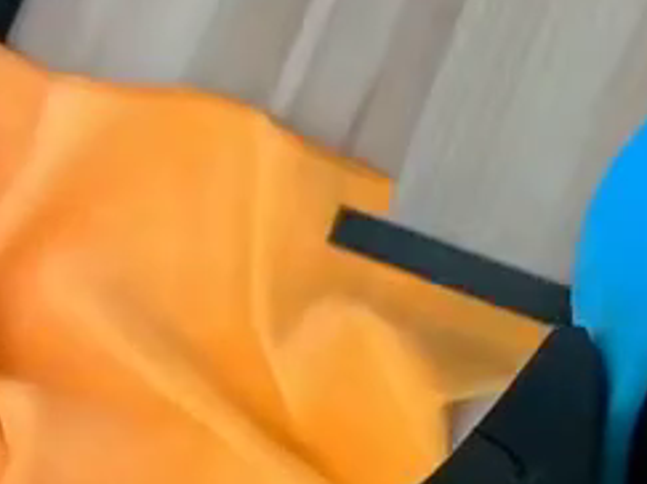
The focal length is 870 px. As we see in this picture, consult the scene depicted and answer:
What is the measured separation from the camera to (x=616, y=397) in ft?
0.26

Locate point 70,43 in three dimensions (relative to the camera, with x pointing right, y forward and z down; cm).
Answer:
(-12.5, 47.6, -10.2)

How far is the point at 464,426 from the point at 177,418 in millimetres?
136

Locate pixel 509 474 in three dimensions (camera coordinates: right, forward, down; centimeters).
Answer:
(1.4, 6.6, 1.8)

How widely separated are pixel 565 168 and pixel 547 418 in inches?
6.85

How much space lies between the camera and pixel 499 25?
9.75 inches

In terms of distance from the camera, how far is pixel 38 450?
410mm

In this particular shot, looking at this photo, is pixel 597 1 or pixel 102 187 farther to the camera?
pixel 102 187

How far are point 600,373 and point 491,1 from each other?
18.6 centimetres

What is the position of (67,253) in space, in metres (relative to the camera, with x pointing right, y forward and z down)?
(-0.119, 0.454, 0.005)

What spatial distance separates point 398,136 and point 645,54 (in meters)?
0.19

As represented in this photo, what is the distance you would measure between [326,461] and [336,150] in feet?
0.48

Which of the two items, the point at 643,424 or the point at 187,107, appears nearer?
the point at 643,424

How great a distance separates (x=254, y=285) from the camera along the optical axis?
0.41 metres

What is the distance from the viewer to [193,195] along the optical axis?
44.2 centimetres

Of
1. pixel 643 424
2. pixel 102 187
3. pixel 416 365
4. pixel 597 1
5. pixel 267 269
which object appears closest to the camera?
pixel 643 424

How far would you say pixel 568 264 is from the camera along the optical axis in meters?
0.23

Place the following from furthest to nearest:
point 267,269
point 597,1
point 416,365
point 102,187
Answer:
point 102,187 > point 267,269 > point 416,365 > point 597,1

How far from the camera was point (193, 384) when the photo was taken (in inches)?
16.47

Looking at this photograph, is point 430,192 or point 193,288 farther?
point 193,288

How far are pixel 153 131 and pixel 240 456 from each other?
0.16 m

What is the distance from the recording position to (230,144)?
1.440 feet

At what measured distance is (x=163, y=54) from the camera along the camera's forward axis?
0.46 meters
